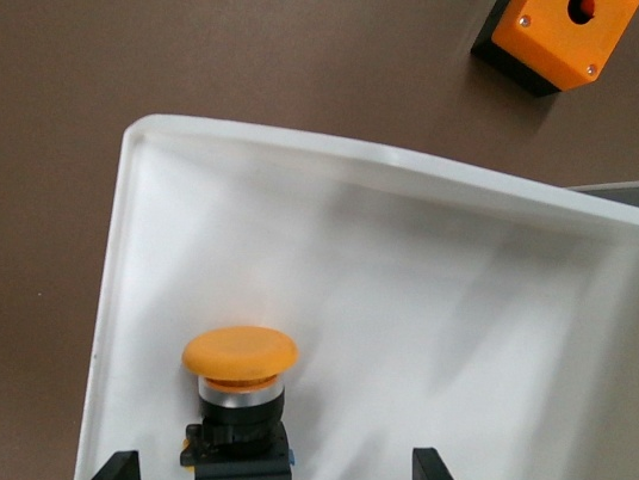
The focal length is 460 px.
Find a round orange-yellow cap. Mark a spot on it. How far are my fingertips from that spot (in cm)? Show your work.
Where the fingertips would meet: at (276, 456), depth ≈ 16.4 cm
Round orange-yellow cap: at (236, 352), depth ≈ 14.7 cm
Forward = object depth - fingertip depth = 14.7 - 16.4 = -1.7 cm
Right of the fingertips ≈ -1.1 cm
Down from the fingertips ≈ -3.9 cm
Straight-line distance = √(forward² + right² + down²) = √((-1.7)² + (-1.1)² + (-3.9)²) = 4.4 cm
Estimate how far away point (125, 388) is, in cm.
16.6
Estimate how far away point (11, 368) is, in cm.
36.6
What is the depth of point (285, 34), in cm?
35.4
